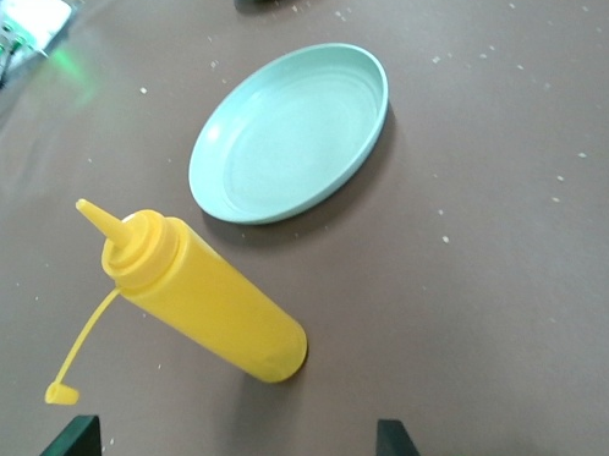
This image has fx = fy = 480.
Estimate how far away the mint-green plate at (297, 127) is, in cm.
40.5
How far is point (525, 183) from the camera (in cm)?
30.1
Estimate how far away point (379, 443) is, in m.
0.140
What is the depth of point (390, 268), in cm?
32.2
